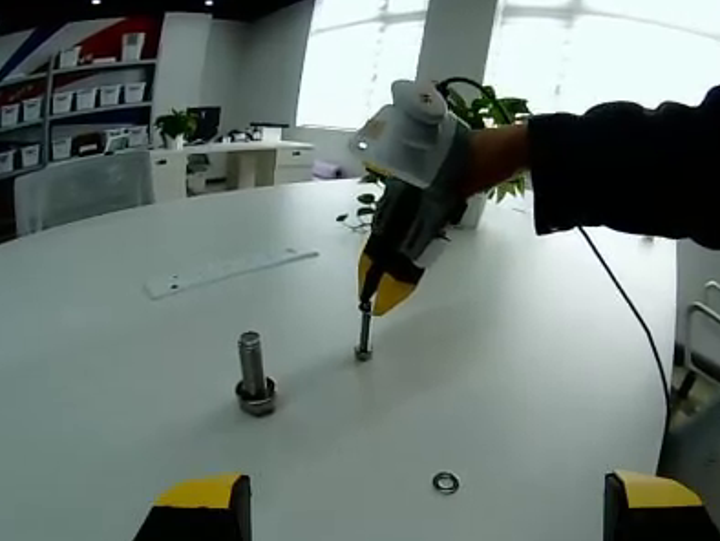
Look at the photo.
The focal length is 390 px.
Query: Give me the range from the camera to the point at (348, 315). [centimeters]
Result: 46.3cm
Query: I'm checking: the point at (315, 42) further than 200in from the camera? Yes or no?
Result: no
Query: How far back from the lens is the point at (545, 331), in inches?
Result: 18.3in
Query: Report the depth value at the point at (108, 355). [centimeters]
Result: 33.7cm
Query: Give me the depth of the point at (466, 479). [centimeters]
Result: 24.0cm
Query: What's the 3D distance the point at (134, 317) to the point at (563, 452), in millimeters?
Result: 481mm
